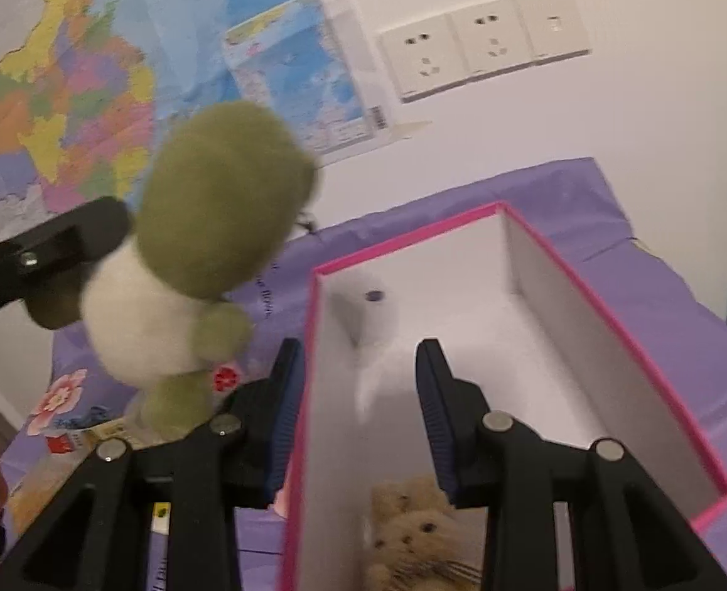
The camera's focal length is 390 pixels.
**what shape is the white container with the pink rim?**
it's rectangular.

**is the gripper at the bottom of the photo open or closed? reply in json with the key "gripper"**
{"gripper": "open"}

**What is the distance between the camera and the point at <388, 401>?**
Approximately 312 millimetres.

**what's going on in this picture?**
a green and cream plush toy is held up by a black gripper beside a white box with a pink rim that has a small beige plush in it, with purple cloth around it and a colourful map on the wall behind.

